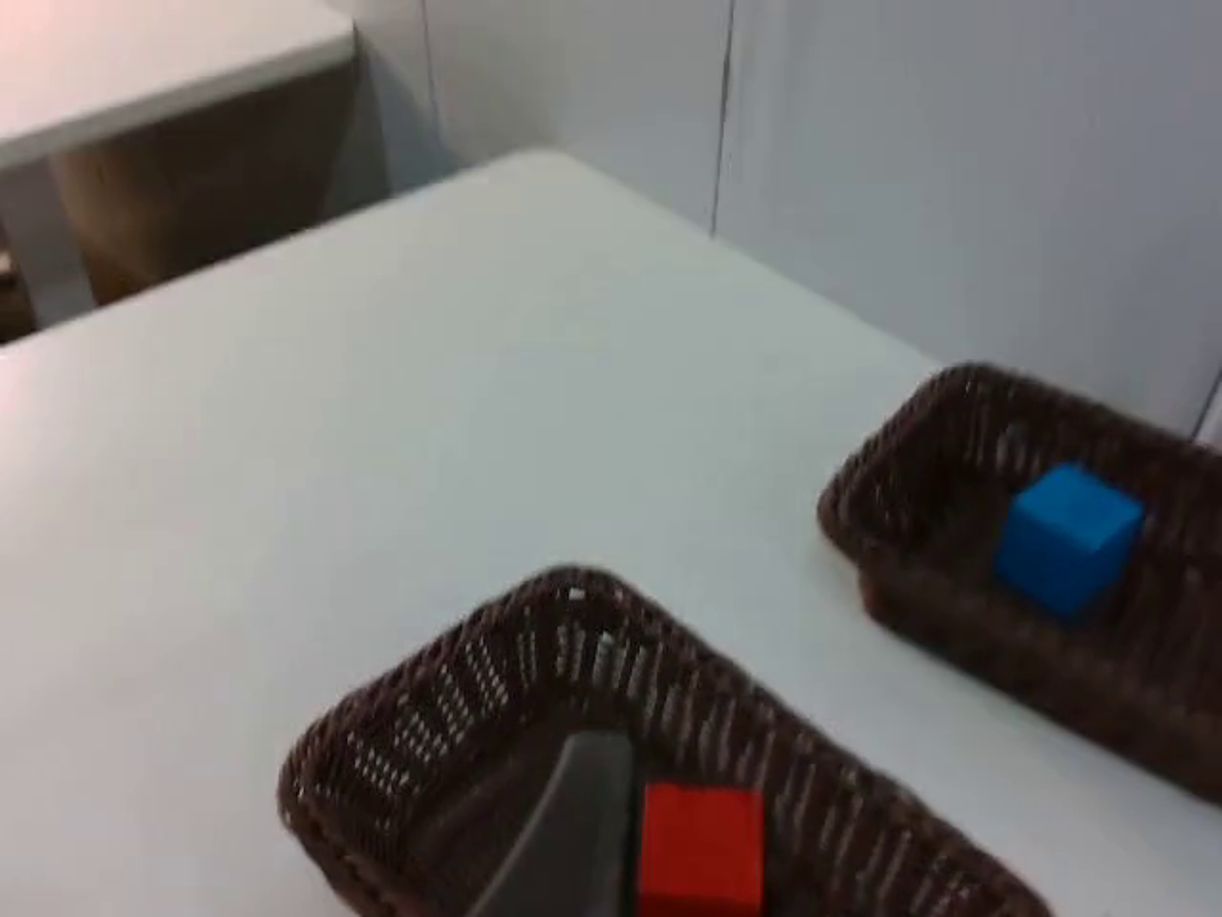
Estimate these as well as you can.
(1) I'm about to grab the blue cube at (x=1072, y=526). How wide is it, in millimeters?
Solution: The blue cube at (x=1072, y=526) is roughly 70 millimeters across.
